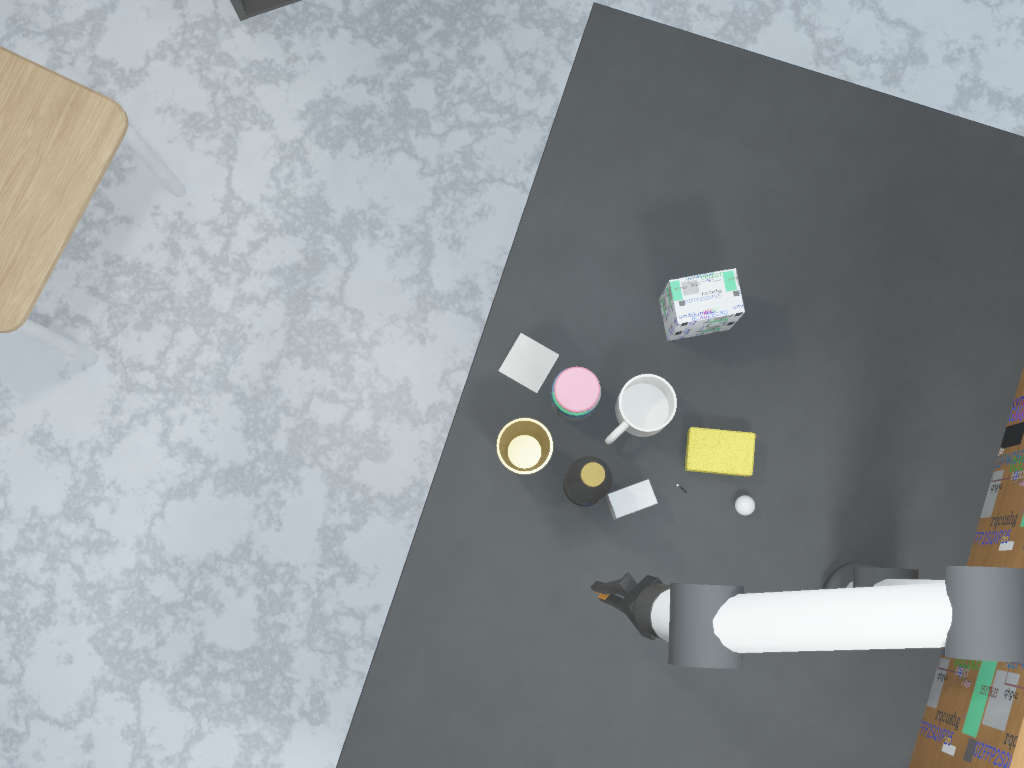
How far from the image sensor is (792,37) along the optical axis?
113.90 inches

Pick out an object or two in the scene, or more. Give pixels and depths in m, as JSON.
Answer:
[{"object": "tile", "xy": [528, 363], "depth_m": 2.022}, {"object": "jar", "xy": [575, 393], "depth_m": 1.918}]

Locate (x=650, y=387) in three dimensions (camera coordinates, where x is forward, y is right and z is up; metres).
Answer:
(2.016, 0.197, -0.005)

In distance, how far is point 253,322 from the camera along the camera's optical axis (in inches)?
111.11

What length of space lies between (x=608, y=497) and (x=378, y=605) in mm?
933

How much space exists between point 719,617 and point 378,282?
1.447 m

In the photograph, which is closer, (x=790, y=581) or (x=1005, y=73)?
(x=790, y=581)

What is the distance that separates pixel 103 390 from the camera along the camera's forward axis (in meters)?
2.806

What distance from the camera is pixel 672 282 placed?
1.895 meters

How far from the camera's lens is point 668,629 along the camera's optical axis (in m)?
1.610

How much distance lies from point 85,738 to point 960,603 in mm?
1888

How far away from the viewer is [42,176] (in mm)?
2389

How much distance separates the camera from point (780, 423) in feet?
6.603

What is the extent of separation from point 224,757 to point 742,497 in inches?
49.93

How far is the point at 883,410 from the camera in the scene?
2.014 metres

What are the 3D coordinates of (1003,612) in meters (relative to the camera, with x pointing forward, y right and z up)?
(1.368, 0.474, -0.220)

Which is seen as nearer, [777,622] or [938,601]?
[938,601]

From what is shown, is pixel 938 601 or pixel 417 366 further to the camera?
pixel 417 366
